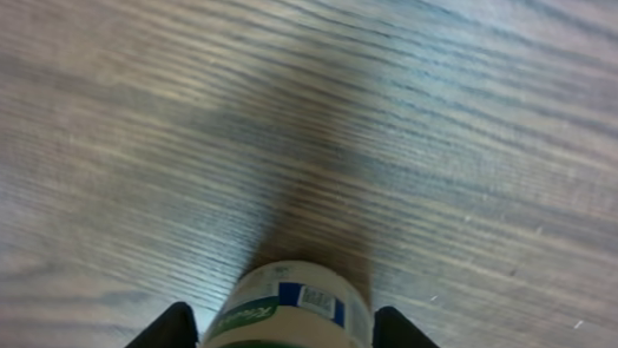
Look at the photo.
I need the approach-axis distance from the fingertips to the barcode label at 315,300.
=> 0.029 m in the pointing direction.
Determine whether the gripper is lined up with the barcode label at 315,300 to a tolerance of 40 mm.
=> yes
